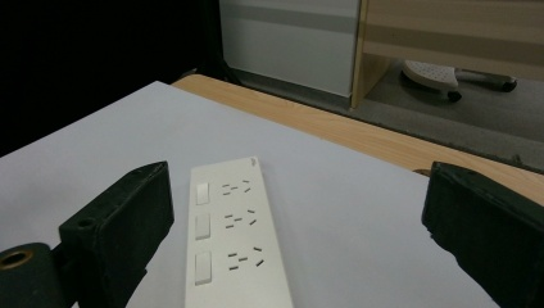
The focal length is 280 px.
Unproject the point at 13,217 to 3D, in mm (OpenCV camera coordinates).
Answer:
(-317, 78, 340)

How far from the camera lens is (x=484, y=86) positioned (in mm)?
1689

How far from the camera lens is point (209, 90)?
598mm

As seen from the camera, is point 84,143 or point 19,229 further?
point 84,143

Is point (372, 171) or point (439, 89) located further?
point (439, 89)

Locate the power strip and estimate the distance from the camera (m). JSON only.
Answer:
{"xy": [231, 238], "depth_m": 0.264}

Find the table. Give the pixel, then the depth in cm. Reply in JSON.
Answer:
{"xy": [359, 137], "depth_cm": 43.4}

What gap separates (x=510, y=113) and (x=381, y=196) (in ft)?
5.362

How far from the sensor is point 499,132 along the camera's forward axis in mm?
1354

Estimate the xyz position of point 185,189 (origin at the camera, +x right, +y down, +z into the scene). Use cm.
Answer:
(-10.9, 4.5, 35.3)

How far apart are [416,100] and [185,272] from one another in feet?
5.588

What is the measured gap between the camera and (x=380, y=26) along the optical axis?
127.7 centimetres

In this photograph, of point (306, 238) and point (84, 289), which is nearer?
point (84, 289)

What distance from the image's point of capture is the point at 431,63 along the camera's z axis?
48.80 inches

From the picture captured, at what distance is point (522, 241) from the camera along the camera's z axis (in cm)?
6.2

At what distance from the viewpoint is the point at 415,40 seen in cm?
122.8

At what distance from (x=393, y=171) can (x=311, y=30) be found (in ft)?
4.306

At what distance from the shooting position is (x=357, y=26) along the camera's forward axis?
1.324 meters
